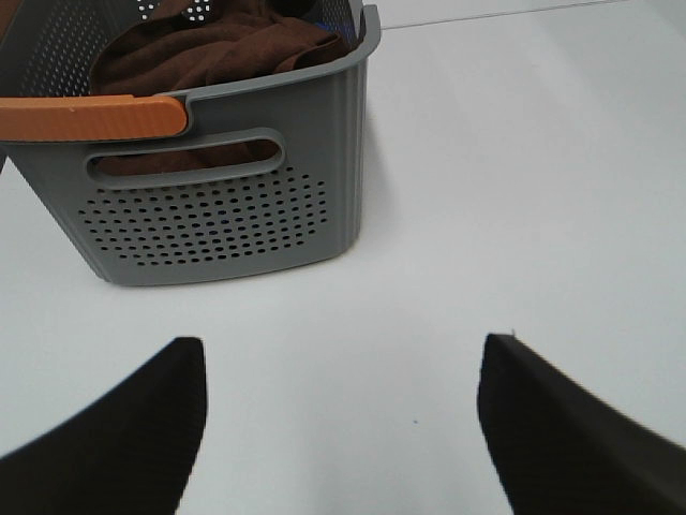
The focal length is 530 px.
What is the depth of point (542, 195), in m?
0.50
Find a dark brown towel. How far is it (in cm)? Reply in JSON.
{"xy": [214, 54], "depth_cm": 41.8}
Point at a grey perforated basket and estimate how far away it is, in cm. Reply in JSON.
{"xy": [214, 215], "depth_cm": 37.5}
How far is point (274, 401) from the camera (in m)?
0.38
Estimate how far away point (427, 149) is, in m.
0.55
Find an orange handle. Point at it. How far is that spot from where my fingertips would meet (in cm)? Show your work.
Where the fingertips would meet: at (340, 373), depth ≈ 12.1 cm
Orange handle: at (97, 116), depth ≈ 29.1 cm
Ahead = object depth − fingertip depth = 29.1 − 12.1 = 17.0 cm
Right of the fingertips ≈ -13.3 cm
Down from the fingertips ≈ -9.6 cm
Straight-line distance = √(ahead² + right² + down²) = √(17.0² + (-13.3)² + (-9.6)²) = 23.6 cm
